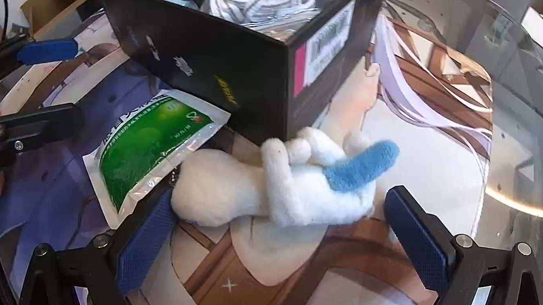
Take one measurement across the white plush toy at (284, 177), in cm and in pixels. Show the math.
Physical size ≈ 3.3 cm
Opposite edges: (284, 143), (285, 226)
Apparent size = √((285 - 284)² + (226 - 143)²) = 83 px
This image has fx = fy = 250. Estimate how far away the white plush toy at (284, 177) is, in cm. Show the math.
Distance from the camera = focal length × physical size / apparent size = 250 × 3.3 / 83 = 9.9 cm
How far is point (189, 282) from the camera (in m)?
0.09
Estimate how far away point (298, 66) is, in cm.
8.2
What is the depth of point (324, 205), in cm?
9.4
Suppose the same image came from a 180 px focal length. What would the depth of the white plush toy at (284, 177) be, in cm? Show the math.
Distance from the camera = focal length × physical size / apparent size = 180 × 3.3 / 83 = 7.2 cm
